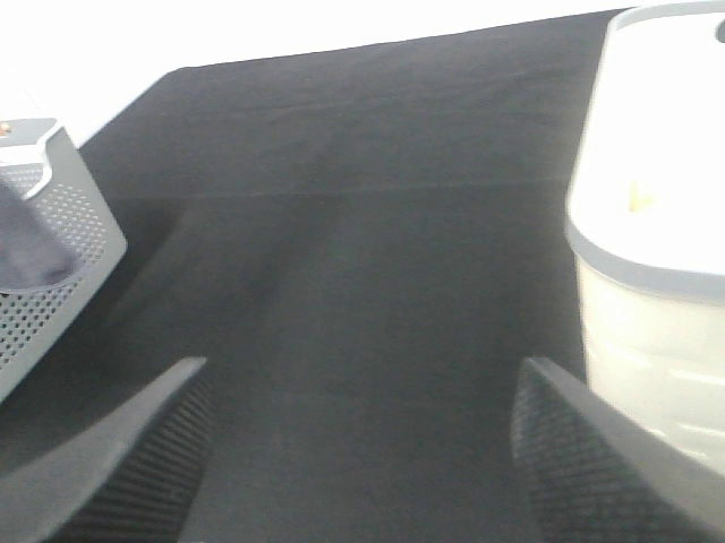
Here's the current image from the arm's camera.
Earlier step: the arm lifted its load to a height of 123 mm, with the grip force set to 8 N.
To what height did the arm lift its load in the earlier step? The arm lifted its load to a height of 123 mm.
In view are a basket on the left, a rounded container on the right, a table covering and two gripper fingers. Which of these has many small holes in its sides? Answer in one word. Basket
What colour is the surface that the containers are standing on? Black or very dark grey.
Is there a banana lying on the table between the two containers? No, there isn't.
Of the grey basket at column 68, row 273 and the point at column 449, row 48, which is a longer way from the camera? the point at column 449, row 48
